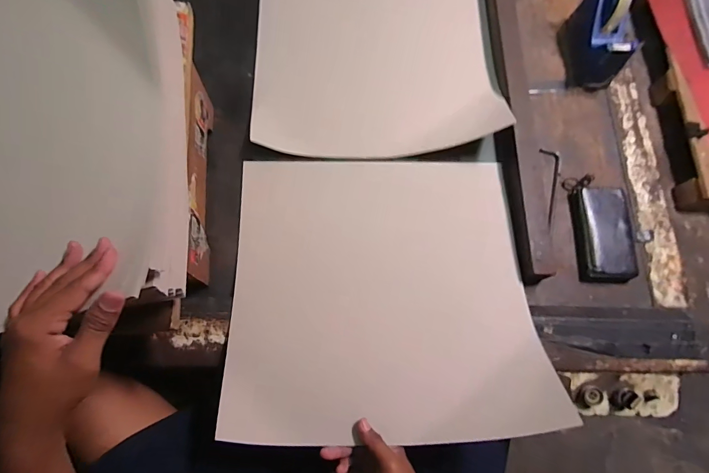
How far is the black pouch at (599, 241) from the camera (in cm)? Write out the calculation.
Edges: (596, 187), (610, 283)
Physical span ≈ 15.9 cm
Span in the image = √((610 - 596)² + (283 - 187)²) = 97 px
Focal length ≈ 370 px
Depth = focal length × physical span / span in the image = 370 × 15.9 / 97 = 60.6 cm
